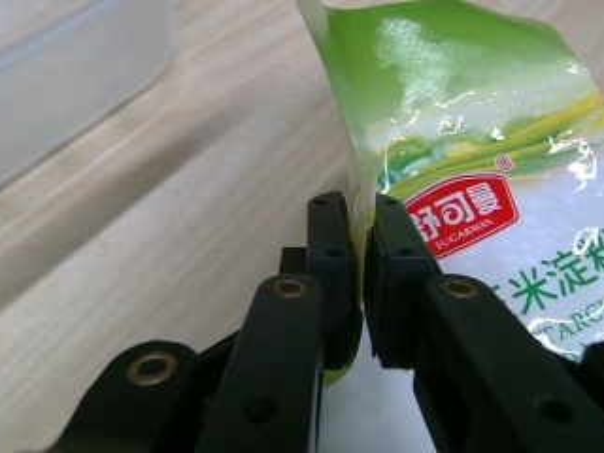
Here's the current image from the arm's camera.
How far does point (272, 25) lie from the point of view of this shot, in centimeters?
17.5 cm

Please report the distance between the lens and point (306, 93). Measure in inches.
6.6 in

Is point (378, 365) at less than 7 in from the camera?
yes

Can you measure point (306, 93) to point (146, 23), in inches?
2.6 in

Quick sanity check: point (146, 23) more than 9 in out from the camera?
no

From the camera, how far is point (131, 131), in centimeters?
15.2 cm

